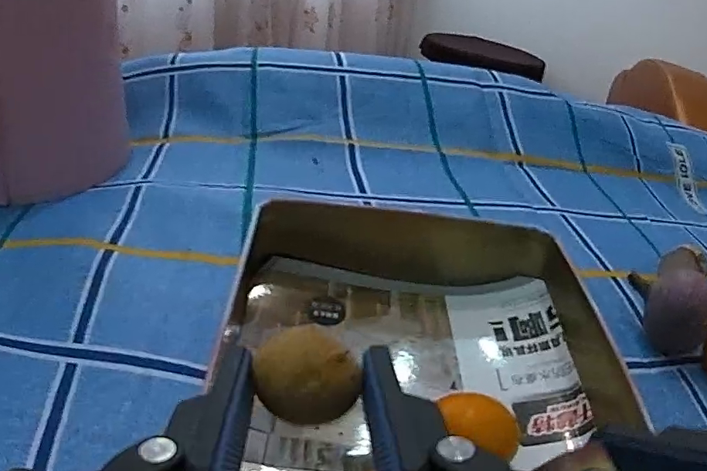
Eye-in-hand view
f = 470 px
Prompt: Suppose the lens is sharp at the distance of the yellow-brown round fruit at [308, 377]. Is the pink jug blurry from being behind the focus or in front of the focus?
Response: behind the focus

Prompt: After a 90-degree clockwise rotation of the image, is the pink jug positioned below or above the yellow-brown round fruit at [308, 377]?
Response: above

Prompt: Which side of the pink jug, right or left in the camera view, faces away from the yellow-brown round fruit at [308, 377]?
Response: left

